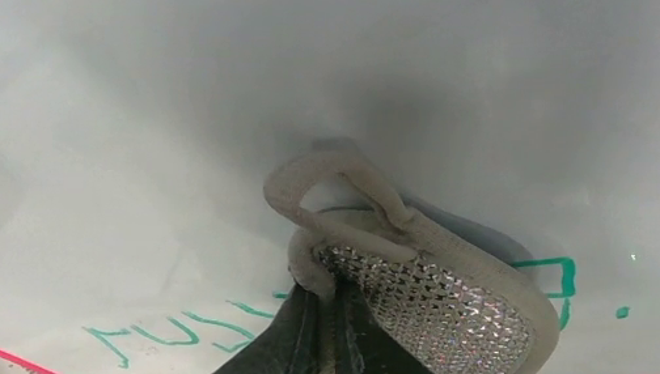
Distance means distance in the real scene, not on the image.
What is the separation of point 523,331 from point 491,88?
0.228ft

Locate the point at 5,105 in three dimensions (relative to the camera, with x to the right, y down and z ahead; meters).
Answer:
(-0.069, -0.017, 0.121)

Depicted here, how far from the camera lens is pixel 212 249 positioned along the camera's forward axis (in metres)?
0.16

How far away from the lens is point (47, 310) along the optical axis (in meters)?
0.21

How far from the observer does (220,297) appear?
18.0cm

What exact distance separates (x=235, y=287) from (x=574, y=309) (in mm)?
100

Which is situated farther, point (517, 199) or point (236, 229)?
point (236, 229)

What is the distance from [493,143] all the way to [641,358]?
121 mm

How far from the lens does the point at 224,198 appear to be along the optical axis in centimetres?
13.6

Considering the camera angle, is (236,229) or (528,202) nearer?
(528,202)

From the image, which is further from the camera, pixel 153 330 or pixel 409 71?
pixel 153 330

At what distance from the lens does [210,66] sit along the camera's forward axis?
107 mm

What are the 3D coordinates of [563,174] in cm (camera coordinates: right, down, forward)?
(4.8, -0.2, 11.6)

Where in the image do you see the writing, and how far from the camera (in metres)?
[163,334], 0.213 metres

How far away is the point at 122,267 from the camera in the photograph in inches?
6.85

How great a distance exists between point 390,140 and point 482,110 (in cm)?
1.9

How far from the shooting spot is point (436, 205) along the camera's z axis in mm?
127

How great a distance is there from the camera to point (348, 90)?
10.4 centimetres

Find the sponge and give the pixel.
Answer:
(431, 306)
